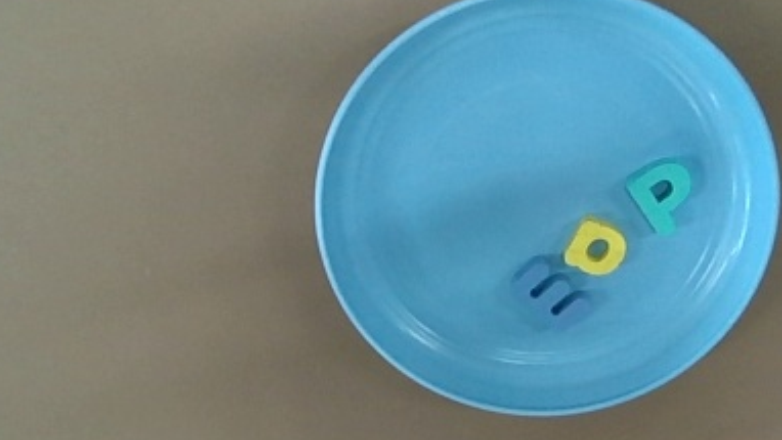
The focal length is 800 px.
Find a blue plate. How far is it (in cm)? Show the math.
Location: (506, 121)
Edges: (316, 199), (778, 199)
Size in pixels = 778 - 316 = 462 px
True size ≈ 19.3 cm
Distance from the camera = focal length · true size / size in pixels = 800 · 19.3 / 462 = 33.4 cm
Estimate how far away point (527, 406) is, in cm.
38.2
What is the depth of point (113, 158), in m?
0.357
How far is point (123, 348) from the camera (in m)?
0.405
